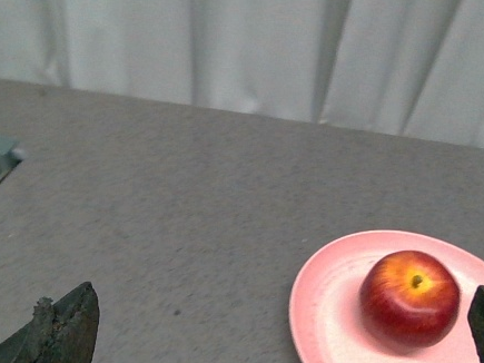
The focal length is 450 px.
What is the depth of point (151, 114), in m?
0.677
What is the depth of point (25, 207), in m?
0.510
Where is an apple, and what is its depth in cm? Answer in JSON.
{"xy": [408, 290], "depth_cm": 34.8}
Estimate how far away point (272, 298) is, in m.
0.426
